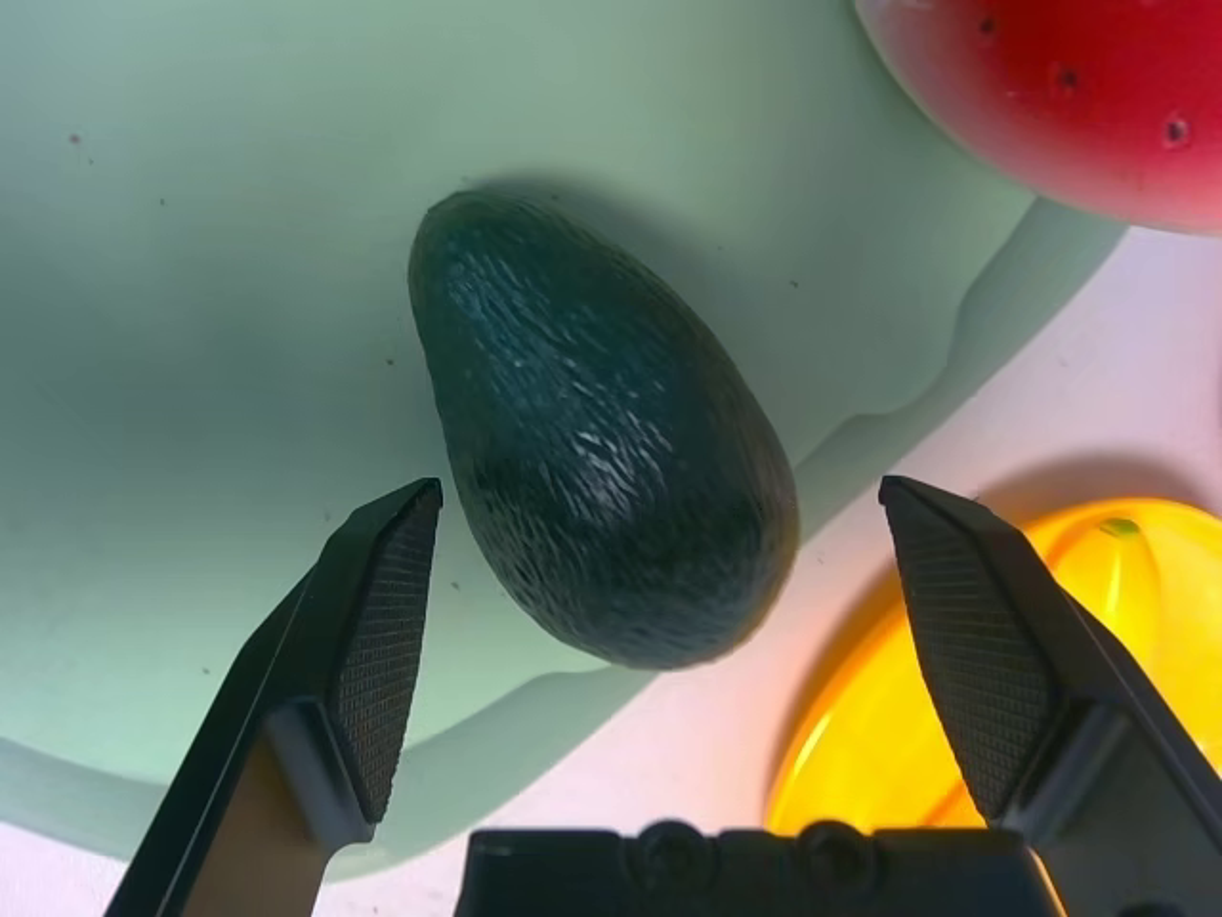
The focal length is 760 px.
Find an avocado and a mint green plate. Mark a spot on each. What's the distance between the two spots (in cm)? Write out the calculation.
Avocado: at (625, 478), depth ≈ 12.1 cm
Mint green plate: at (222, 167), depth ≈ 13.4 cm
Gap across the image ≈ 9.1 cm
Depth gap = 13.4 - 12.1 = 1.3 cm
Distance = √(gap across the image² + depth gap²) = √(9.1² + 1.3²) = 9.2 cm
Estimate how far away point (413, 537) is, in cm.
11.5
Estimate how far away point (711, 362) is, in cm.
13.0
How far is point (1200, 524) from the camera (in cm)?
20.3
